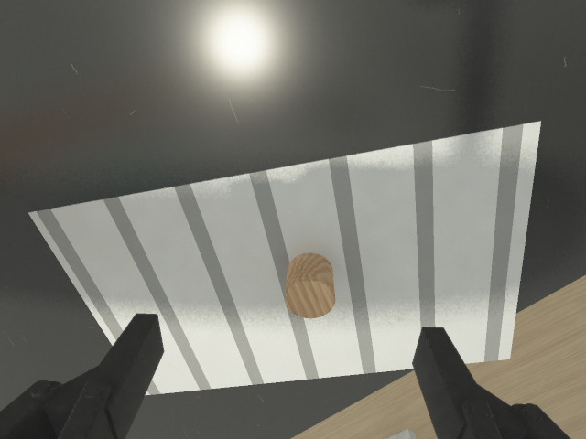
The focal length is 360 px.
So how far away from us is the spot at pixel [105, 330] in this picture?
approximately 349 millimetres
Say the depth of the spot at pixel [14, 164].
approximately 267 millimetres
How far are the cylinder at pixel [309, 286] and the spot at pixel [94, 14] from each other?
approximately 226 millimetres
